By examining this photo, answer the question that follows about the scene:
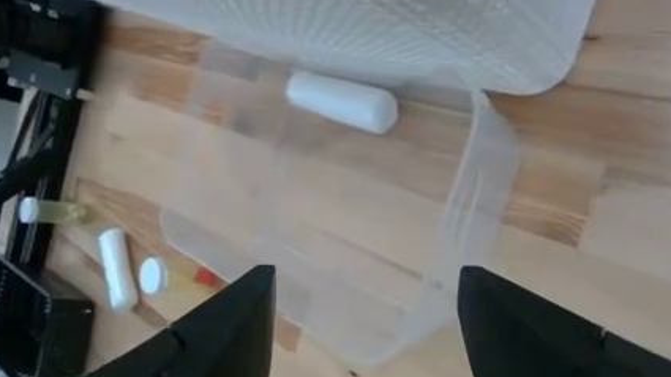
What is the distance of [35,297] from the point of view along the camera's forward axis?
0.593 metres

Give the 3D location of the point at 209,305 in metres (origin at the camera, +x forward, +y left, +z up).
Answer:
(0.085, 0.021, -0.019)

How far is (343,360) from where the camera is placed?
1.093ft

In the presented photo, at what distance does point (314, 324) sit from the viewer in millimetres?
350

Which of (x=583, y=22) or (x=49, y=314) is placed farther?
(x=49, y=314)

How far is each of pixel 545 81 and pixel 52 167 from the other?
54.9cm

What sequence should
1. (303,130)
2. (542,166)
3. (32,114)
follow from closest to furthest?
(542,166) → (303,130) → (32,114)

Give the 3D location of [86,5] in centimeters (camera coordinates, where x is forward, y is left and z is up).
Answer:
(56.9, 27.9, 20.4)

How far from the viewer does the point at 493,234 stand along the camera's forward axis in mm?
276

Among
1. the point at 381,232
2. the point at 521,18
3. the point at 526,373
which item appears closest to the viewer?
the point at 526,373

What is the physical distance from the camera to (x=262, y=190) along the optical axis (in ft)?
1.294

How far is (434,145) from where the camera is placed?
309 mm

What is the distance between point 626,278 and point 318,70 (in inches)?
8.64

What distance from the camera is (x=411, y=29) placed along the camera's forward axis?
17.1 centimetres

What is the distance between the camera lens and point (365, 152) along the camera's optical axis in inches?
13.35

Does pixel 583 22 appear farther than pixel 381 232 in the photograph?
No

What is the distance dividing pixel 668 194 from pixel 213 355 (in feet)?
0.775

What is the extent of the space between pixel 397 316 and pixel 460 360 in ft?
0.149

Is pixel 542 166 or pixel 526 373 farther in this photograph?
pixel 542 166

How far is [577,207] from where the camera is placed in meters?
0.258

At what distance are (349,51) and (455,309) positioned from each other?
0.149 m

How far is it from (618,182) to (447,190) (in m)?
0.087

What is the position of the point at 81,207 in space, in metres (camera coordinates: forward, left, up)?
(0.564, 0.283, -0.021)
